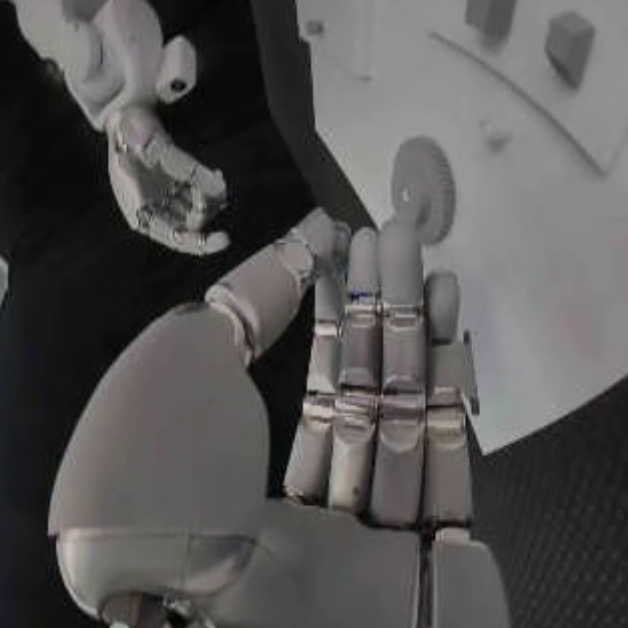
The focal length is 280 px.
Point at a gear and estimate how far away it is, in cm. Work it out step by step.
Position in the image: (424, 179)
Endpoints: (423, 137), (423, 245)
Span in pixels = 245 - 137 = 108 px
Physical span ≈ 5.8 cm
Depth = focal length * physical span / span in pixels = 280 * 5.8 / 108 = 15.0 cm
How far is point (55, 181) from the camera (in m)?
1.136
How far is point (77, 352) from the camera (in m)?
0.909
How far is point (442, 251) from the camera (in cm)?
16.5
